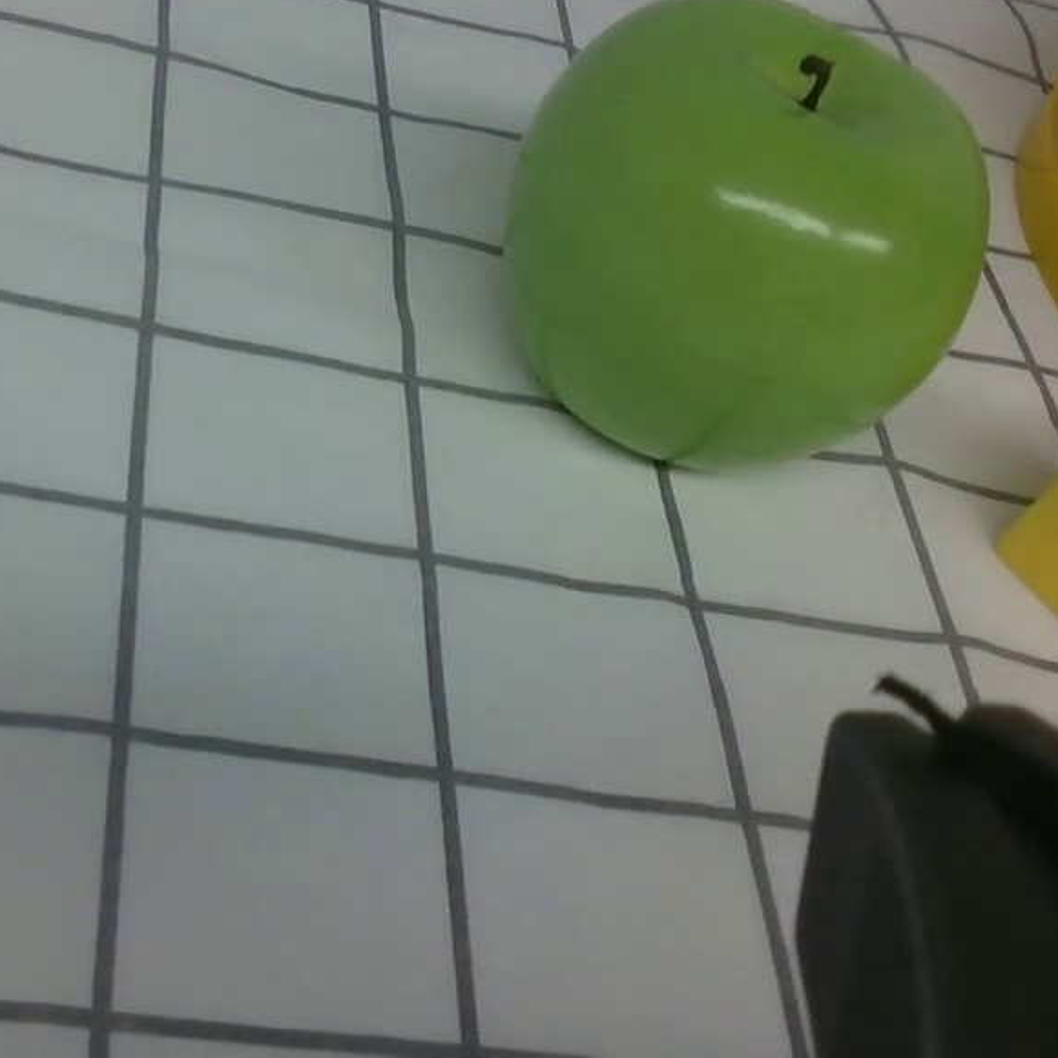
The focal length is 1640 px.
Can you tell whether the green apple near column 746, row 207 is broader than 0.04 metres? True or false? True.
